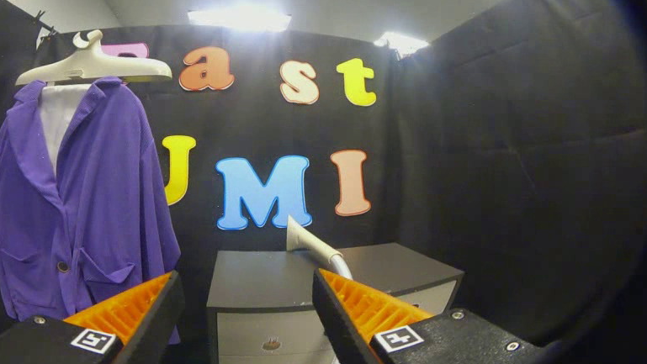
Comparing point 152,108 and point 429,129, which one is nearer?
point 152,108

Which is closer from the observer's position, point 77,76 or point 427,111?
point 77,76

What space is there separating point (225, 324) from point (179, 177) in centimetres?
68.4

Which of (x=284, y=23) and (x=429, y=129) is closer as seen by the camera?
(x=429, y=129)

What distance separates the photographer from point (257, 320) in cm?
39.8

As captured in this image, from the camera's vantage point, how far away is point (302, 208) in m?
1.056

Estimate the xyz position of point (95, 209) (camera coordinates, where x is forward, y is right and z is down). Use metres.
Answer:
(0.330, -0.357, 0.063)

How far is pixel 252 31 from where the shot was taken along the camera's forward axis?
1050 mm

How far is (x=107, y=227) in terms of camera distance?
1.110ft

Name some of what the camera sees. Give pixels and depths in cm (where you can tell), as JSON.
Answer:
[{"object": "white hanger", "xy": [94, 65]}, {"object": "low cabinet", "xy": [281, 314], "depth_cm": 41.2}]

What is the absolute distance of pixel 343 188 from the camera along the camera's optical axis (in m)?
1.144

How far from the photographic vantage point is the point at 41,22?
0.578m

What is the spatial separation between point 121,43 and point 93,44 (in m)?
0.693

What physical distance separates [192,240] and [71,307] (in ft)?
2.082

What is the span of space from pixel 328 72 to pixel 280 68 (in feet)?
0.750

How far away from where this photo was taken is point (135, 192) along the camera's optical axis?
1.213 feet

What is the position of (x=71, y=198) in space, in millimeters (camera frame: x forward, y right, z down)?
(311, -402, 45)

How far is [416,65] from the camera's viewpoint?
3.812ft
